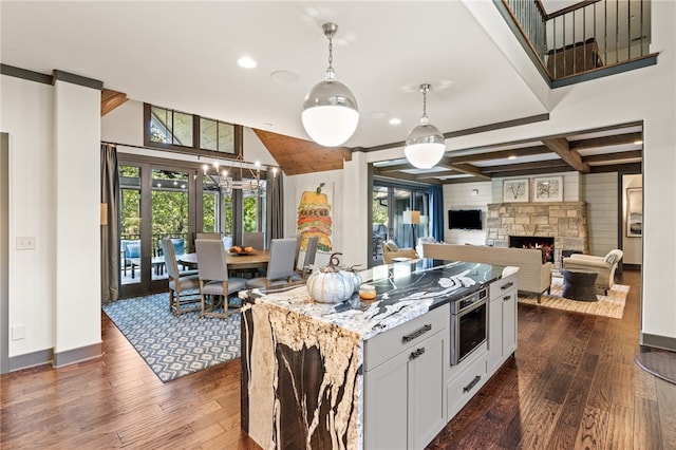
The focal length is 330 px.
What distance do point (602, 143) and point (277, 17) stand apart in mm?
5608

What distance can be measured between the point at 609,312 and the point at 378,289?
4.35 m

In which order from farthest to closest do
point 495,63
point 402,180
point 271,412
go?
point 402,180
point 495,63
point 271,412

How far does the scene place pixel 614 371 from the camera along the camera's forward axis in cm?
283

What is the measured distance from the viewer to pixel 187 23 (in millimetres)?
2115

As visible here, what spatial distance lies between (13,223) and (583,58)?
22.2 feet

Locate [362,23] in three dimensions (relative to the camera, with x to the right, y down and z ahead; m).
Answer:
(0.16, -1.31, 2.11)

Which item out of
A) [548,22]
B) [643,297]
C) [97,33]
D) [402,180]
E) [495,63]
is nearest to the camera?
[97,33]

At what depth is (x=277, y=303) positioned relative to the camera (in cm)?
181

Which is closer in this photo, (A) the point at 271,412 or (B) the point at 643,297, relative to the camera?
(A) the point at 271,412

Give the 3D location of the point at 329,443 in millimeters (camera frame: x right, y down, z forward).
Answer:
(-41, 994, 1482)

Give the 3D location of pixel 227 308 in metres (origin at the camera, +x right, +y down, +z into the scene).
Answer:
(-1.51, 1.15, 4.46)

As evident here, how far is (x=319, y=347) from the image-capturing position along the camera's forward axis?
154 cm

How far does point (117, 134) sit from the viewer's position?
17.0ft

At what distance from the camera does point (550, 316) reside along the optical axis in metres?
4.39

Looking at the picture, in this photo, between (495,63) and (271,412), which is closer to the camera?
(271,412)

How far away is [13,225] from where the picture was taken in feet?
9.06

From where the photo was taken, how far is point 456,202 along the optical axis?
10492 mm

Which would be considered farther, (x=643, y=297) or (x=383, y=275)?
(x=643, y=297)

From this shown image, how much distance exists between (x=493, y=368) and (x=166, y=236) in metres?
5.48

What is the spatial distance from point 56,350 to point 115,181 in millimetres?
3075

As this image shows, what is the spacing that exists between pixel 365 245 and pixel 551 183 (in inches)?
224

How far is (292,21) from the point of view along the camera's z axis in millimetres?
2100
